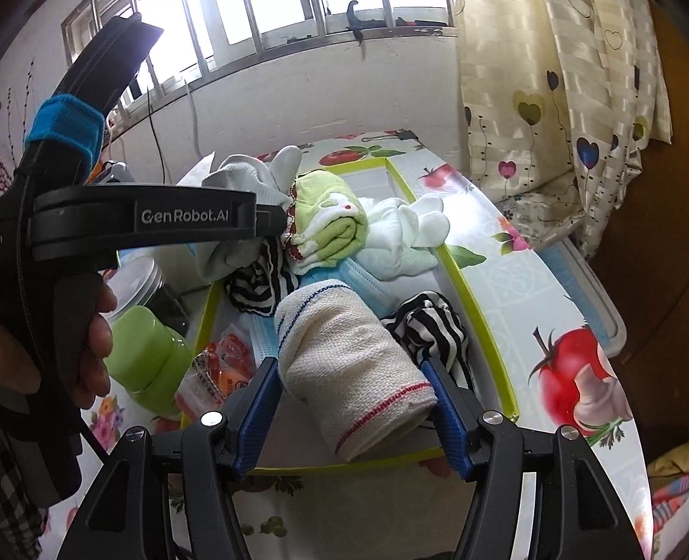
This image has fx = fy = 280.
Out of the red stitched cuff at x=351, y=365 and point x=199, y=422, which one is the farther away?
red stitched cuff at x=351, y=365
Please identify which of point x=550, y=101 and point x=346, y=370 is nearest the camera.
point x=346, y=370
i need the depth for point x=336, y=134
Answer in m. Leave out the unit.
0.570
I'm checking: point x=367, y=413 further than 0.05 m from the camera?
Yep
